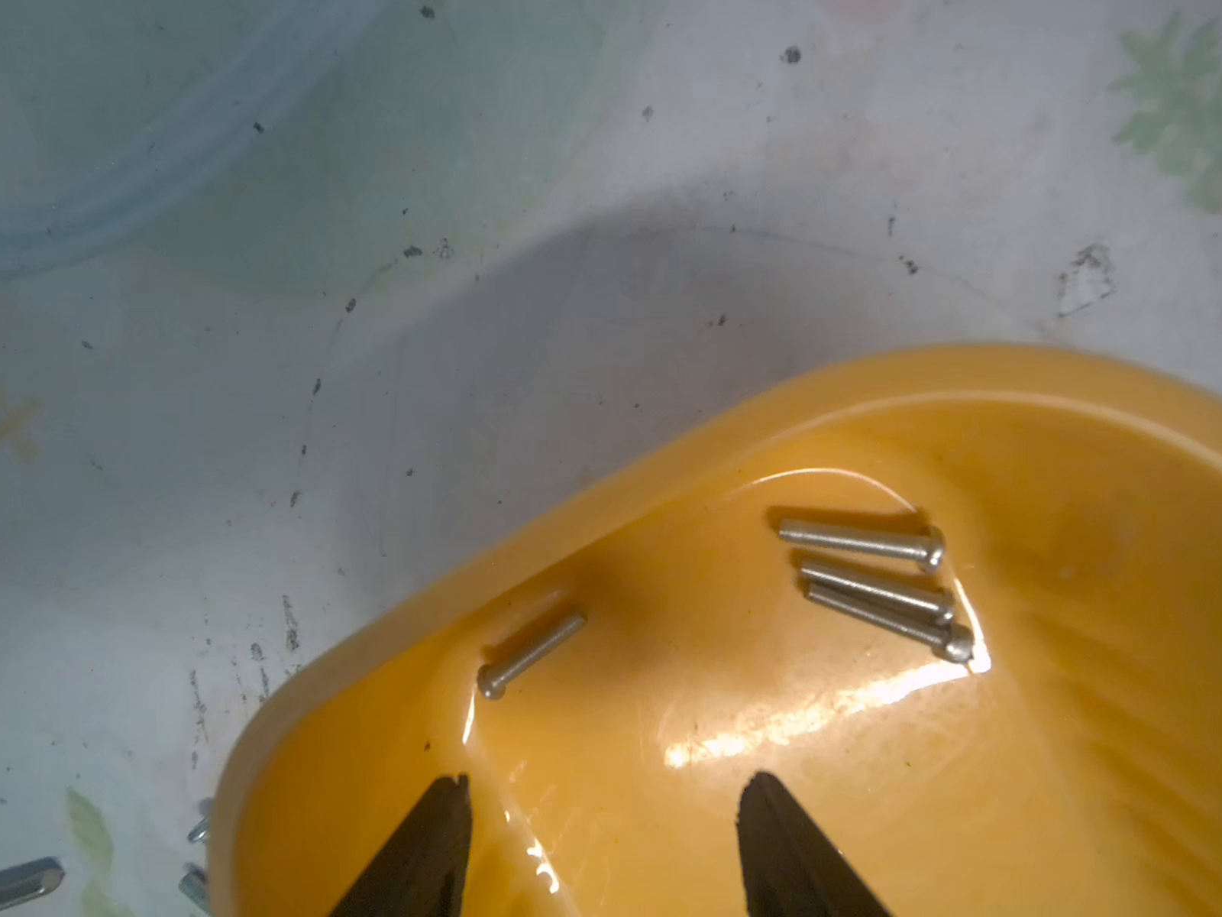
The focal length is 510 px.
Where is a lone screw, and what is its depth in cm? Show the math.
Position in the image: (529, 655)
Edges: (480, 693), (569, 614)
Span in the image = √((569 − 480)² + (693 − 614)²) = 119 px
True span ≈ 3.1 cm
Distance = focal length × true span / span in the image = 510 × 3.1 / 119 = 13.3 cm
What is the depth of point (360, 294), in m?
0.13
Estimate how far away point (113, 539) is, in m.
0.16
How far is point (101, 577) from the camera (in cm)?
16.0
